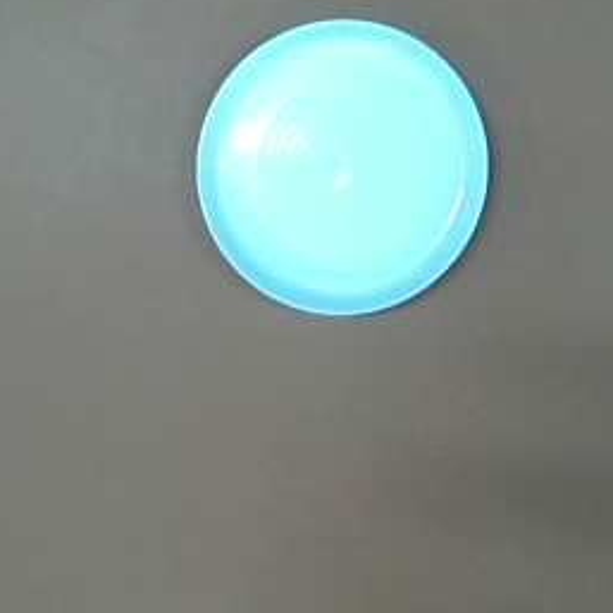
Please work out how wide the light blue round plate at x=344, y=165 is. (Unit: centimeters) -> 18.7 cm
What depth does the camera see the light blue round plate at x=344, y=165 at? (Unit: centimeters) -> 60.2 cm
